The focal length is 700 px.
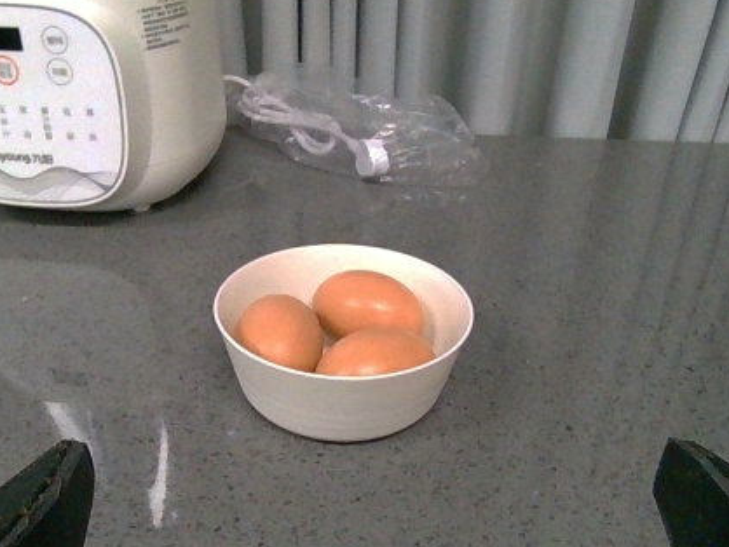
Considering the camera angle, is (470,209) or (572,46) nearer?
(470,209)

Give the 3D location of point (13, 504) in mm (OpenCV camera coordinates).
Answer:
(-42, 28, 79)

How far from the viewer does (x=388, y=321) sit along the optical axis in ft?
1.117

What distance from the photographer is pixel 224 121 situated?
0.590 metres

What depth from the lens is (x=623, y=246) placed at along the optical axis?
1.681 feet

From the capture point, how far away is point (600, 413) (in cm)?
34.0

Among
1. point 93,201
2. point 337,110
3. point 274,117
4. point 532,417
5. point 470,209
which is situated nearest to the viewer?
point 532,417

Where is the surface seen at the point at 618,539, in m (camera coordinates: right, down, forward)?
(0.097, 0.103, 0.271)

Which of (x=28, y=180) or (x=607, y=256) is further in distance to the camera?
(x=607, y=256)

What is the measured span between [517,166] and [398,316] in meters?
0.360

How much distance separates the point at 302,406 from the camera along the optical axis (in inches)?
11.39

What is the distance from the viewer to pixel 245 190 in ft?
1.881

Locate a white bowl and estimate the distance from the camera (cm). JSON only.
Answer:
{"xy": [349, 392], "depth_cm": 27.9}

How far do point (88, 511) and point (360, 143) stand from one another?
1.747 ft

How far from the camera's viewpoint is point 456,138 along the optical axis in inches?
23.68

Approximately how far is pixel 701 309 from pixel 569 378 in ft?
0.415

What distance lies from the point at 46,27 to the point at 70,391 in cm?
23.3

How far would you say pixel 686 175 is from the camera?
0.653 m
